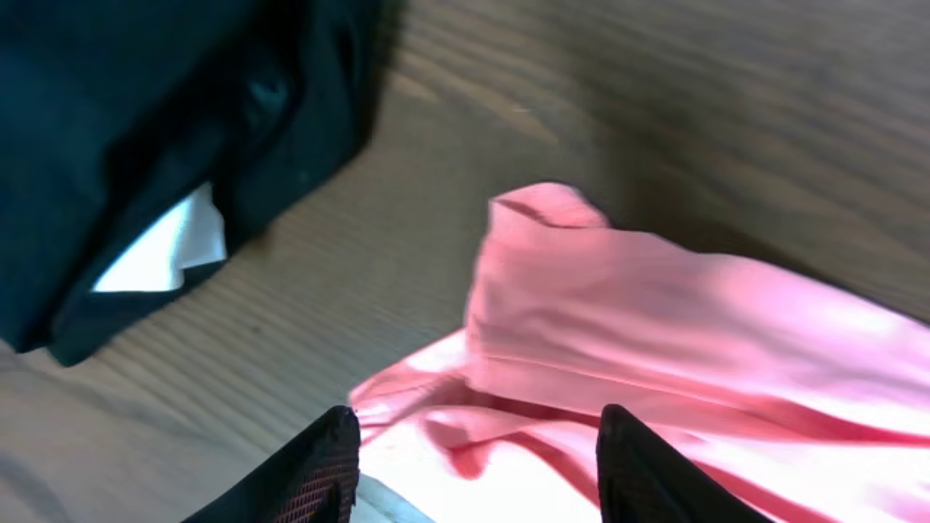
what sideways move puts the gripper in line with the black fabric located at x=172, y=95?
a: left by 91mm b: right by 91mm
a
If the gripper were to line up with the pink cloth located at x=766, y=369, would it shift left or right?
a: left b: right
b
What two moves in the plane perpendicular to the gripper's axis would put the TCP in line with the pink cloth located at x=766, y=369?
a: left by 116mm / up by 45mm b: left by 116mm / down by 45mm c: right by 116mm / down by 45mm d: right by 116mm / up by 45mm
c
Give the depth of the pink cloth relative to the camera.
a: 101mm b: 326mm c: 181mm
c
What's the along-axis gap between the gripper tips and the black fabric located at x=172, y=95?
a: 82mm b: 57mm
a
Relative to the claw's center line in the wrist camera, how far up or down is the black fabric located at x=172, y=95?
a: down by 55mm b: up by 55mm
b
